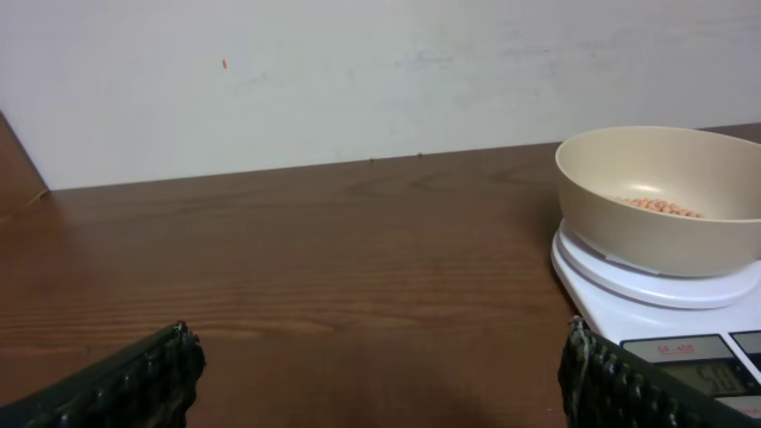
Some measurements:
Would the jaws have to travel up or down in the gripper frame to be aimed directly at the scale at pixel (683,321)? down
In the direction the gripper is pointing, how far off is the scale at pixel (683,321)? roughly 13.4 cm
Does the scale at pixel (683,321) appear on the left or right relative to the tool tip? right
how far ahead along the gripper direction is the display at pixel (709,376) roughly 9.6 cm
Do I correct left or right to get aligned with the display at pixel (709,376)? right
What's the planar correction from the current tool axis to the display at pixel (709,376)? 20.0 cm right, 12.0 cm down
